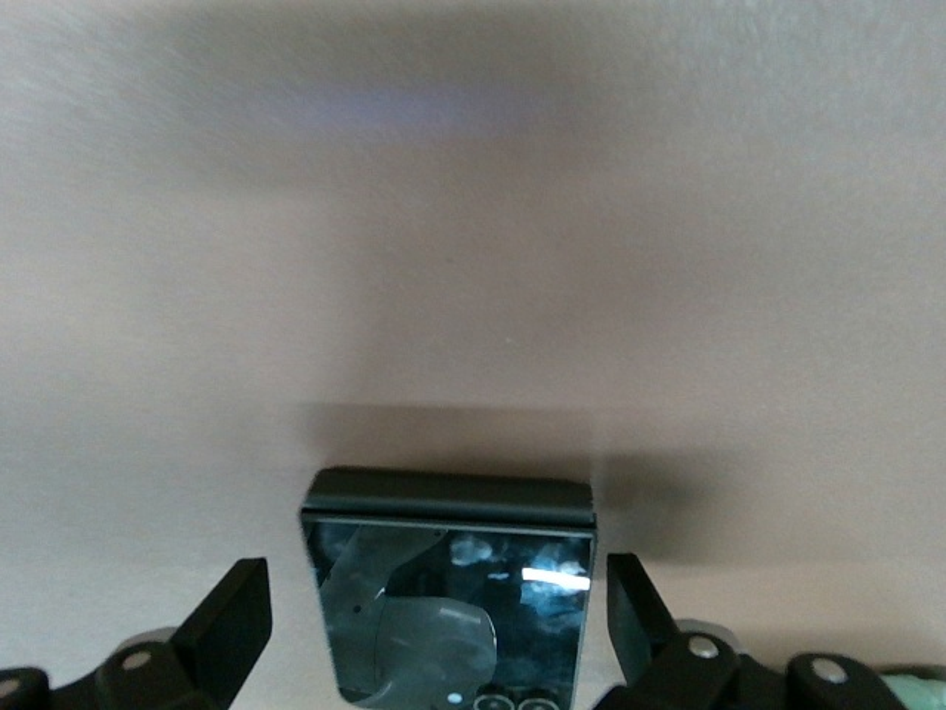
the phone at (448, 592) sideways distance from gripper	right by 4 millimetres
